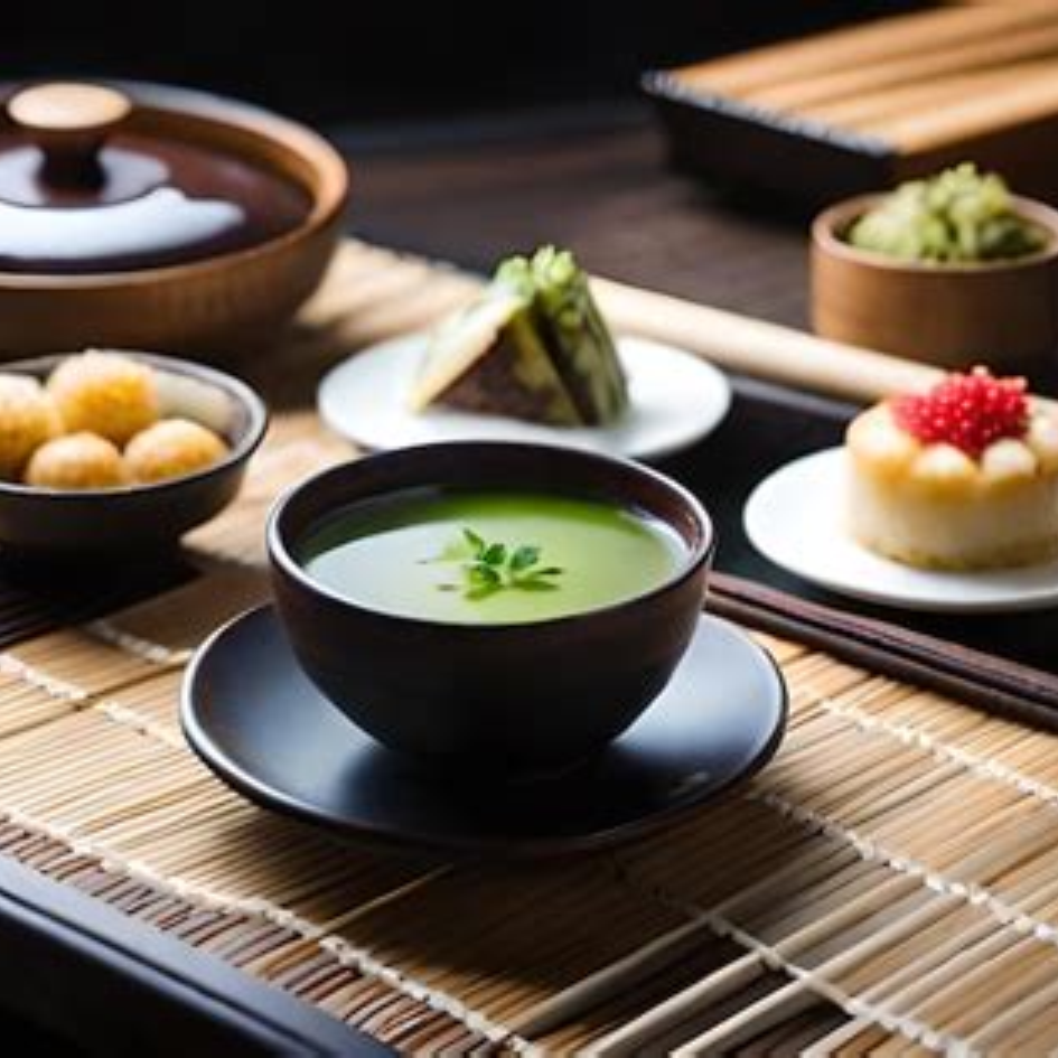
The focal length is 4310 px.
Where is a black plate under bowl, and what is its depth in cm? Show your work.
Location: (451, 804)
Edges: (189, 737), (767, 757)
Apparent size = √((767 - 189)² + (757 - 737)²) = 578 px
True size ≈ 15.3 cm
Depth = focal length × true size / apparent size = 4310 × 15.3 / 578 = 114.1 cm
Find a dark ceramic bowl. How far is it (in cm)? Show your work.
Location: (492, 663)
Edges: (280, 612), (693, 626)
Apparent size = √((693 - 280)² + (626 - 612)²) = 413 px
True size ≈ 10.7 cm
Depth = focal length × true size / apparent size = 4310 × 10.7 / 413 = 111.7 cm
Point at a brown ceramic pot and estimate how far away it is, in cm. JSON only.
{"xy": [62, 300], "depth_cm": 141.6}
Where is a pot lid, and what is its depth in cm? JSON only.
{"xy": [68, 193], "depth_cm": 146.0}
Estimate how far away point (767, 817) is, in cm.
115.4
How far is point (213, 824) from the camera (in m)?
1.155
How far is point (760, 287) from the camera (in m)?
1.577
